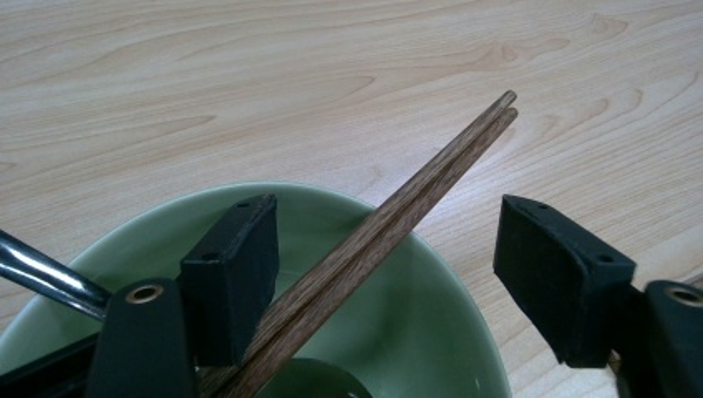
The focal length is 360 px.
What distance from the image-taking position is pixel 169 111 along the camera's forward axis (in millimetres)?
192

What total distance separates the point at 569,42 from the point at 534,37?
0.092ft

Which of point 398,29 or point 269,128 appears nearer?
point 269,128

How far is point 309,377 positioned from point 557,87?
0.240 meters

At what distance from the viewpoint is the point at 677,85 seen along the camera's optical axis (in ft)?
0.860

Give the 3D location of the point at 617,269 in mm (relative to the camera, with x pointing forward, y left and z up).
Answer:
(65, -49, -13)

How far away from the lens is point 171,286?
6.5cm

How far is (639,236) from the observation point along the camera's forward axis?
19.7 centimetres

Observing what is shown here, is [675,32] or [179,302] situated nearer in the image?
[179,302]

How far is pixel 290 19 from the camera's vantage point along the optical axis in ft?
0.775

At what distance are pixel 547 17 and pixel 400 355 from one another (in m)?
0.284

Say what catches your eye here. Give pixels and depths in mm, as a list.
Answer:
- green bowl [415, 330]: 116 mm
- shiny metal rod [40, 277]: 81 mm

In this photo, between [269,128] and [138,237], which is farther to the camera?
[269,128]

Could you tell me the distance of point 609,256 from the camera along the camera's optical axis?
6.7 cm

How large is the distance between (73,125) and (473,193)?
0.211m

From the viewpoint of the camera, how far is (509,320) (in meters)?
0.166

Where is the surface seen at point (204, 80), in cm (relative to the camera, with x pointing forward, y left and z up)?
(20.4, 8.3, 6.8)

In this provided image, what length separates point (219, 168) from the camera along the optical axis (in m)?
0.181
